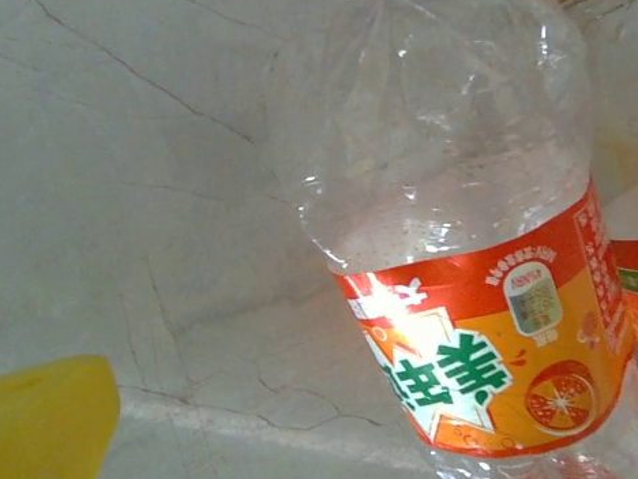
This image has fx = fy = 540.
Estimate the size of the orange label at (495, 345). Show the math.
True size ≈ 4.7 cm
Endpoints: (390, 382), (621, 302)
Size in the image = √((621 − 390)² + (382 − 302)²) = 244 px
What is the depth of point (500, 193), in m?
0.091
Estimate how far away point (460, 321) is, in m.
0.094
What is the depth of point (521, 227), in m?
0.091
